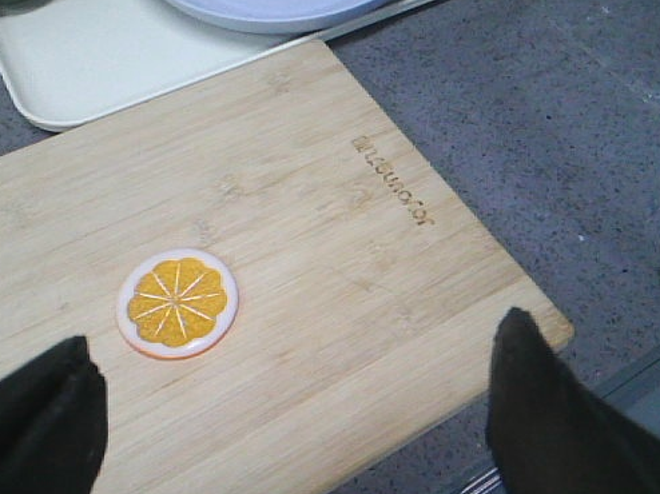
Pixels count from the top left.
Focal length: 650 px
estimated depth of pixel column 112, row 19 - 45 centimetres.
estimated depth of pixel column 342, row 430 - 29 centimetres.
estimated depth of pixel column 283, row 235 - 34 centimetres.
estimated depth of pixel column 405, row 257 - 33 centimetres.
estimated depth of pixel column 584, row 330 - 32 centimetres.
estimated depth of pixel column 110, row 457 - 27 centimetres.
